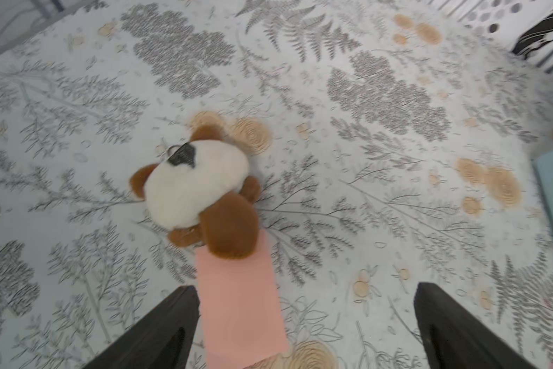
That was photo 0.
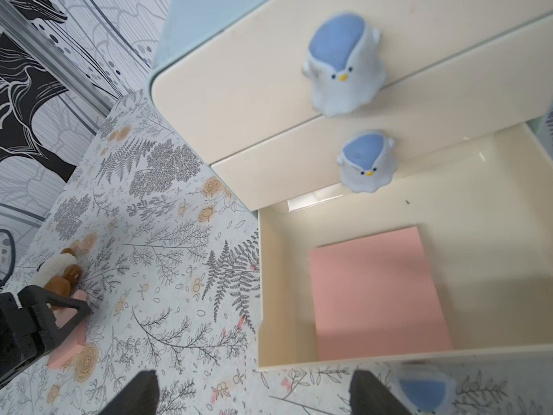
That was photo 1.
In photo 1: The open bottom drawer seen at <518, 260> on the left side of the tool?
no
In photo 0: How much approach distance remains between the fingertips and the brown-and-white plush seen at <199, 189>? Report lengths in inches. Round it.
3
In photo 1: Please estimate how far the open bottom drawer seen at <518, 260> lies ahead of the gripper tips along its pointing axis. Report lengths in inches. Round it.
3
